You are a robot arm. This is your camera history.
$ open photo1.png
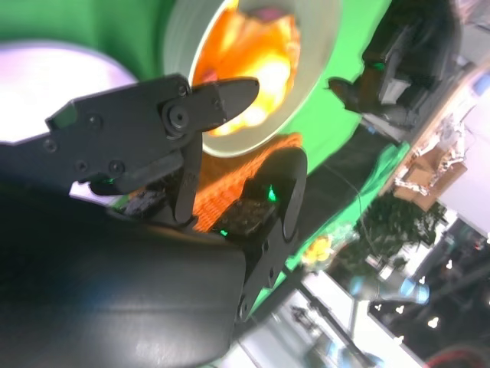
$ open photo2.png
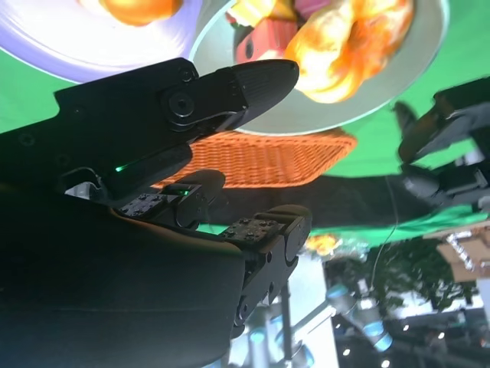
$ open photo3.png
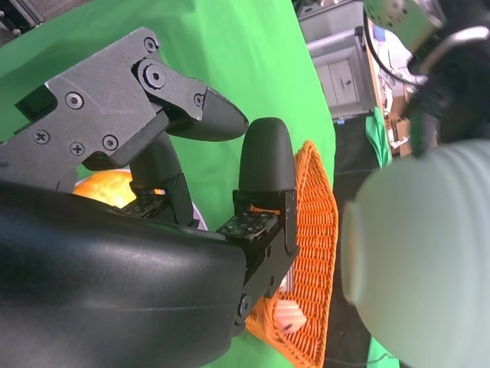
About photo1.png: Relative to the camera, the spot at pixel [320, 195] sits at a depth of 1.13 m.
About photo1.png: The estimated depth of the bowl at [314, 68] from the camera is 0.36 m.
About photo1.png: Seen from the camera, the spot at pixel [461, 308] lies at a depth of 4.74 m.
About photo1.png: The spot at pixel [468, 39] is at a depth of 1.83 m.
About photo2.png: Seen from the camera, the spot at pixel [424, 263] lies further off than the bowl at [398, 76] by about 3.66 m.
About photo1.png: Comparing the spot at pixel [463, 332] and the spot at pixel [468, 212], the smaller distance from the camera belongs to the spot at pixel [468, 212].
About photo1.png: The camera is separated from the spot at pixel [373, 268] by 1.26 m.
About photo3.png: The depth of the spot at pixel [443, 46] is 0.26 m.
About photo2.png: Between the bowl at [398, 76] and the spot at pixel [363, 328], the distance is 1.20 m.
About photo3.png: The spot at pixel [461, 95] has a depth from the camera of 0.26 m.
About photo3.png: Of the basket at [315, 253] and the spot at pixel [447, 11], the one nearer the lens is the spot at pixel [447, 11].
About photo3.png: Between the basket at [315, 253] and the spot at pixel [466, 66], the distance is 0.34 m.
